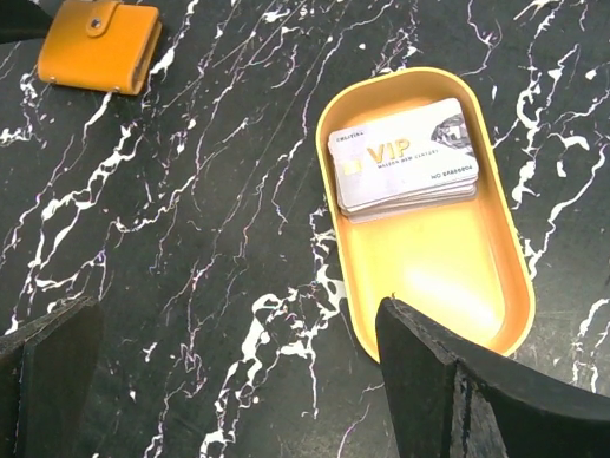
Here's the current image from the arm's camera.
[request] Which border of the image, left or right, is farther from the credit cards at x=406, y=155?
[reply] Left.
[request] Is a small leftward camera yaw a good way to centre the credit cards at x=406, y=155?
[reply] No.
[request] To slide the oval yellow-orange tray at x=516, y=256 toward the centre of the photo, which side of it should you push on, right or left?
[reply] Right.
